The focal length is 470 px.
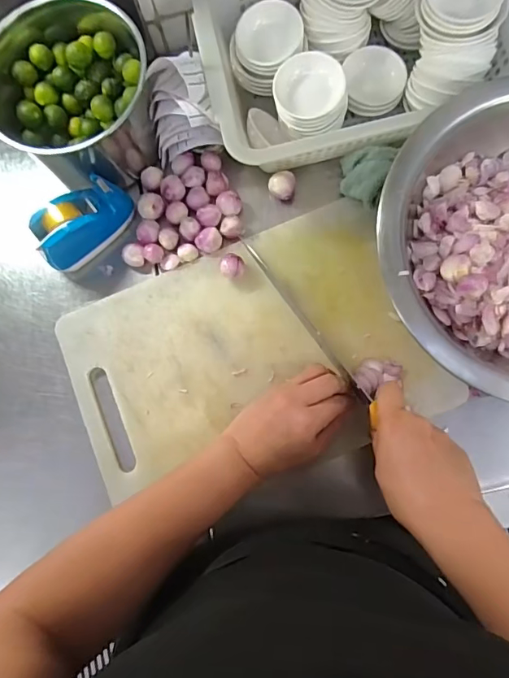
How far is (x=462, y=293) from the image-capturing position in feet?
1.485

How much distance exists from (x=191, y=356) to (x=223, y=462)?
0.127m

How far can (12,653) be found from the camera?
296 mm

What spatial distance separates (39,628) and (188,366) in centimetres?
26.9

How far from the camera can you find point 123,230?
551mm

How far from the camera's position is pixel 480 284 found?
442mm

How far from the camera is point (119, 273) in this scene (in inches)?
21.68

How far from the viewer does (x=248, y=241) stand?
1.762 feet

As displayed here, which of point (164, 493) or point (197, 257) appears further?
point (197, 257)

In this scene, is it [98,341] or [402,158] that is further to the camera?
[98,341]

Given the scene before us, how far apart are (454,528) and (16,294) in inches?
20.30

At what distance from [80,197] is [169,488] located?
12.78 inches

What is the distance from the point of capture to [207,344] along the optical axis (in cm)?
51.6

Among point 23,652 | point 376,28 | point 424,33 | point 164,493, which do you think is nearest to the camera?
point 23,652

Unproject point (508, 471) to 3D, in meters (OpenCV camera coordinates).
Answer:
(0.262, 0.136, 0.482)

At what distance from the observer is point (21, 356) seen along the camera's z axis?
53.7cm

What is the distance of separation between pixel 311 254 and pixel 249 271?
7.2cm

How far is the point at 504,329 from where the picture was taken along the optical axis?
44.7cm

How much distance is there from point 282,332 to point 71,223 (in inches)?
10.28

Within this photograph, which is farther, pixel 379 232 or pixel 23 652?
pixel 379 232

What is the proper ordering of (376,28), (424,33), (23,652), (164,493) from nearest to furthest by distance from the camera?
(23,652) < (164,493) < (424,33) < (376,28)

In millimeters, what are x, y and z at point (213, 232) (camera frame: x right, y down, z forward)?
(-46, -119, 523)

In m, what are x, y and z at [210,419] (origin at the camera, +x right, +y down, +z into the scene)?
(-0.048, 0.087, 0.504)
